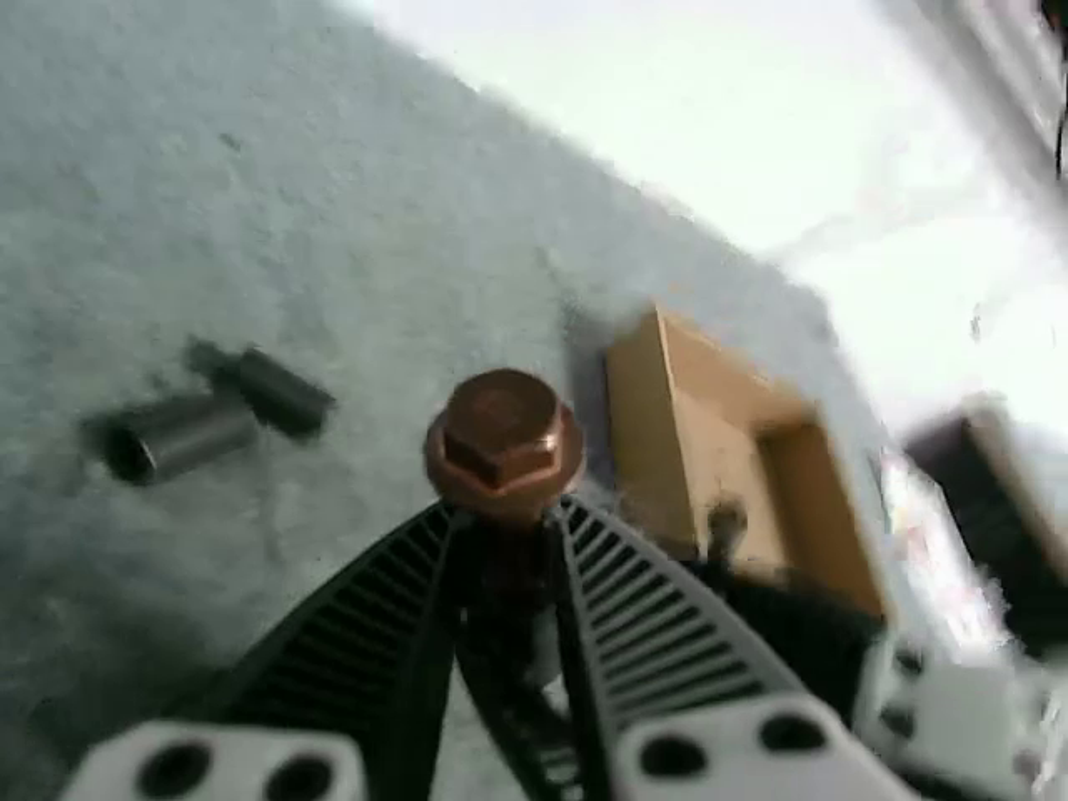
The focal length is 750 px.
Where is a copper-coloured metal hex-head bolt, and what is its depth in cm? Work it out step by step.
Position in the image: (506, 454)
Endpoints: (451, 501), (555, 393)
Size in the image = sqrt((555 - 451)^2 + (501 - 393)^2) = 150 px
True size ≈ 2.1 cm
Distance = focal length * true size / size in the image = 750 * 2.1 / 150 = 10.5 cm
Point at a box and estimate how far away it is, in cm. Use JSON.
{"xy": [710, 434], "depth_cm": 40.4}
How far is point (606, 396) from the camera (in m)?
0.349
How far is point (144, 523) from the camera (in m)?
0.182
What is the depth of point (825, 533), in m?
0.414
